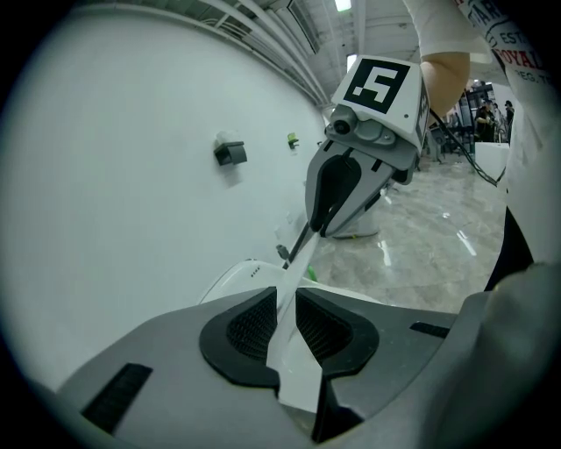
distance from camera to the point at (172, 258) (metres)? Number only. 0.472
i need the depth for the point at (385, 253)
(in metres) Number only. 0.908
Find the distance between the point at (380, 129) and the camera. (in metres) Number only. 0.091
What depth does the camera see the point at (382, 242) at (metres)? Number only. 1.021
